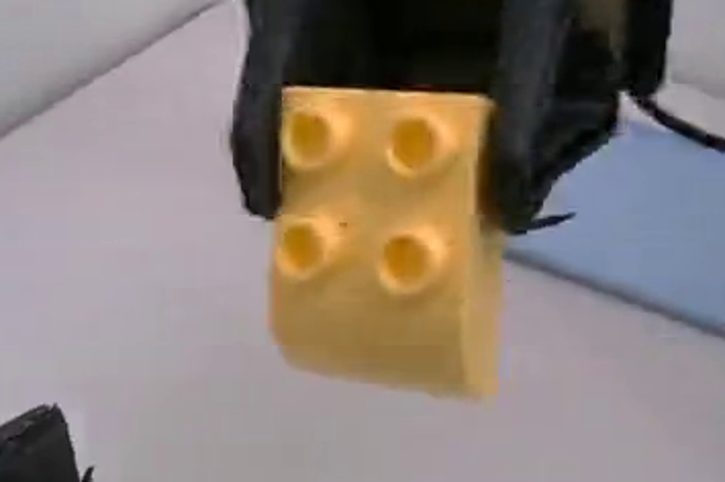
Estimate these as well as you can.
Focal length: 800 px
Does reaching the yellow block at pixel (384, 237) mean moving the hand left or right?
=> left
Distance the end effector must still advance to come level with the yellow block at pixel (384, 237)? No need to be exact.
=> 1 in
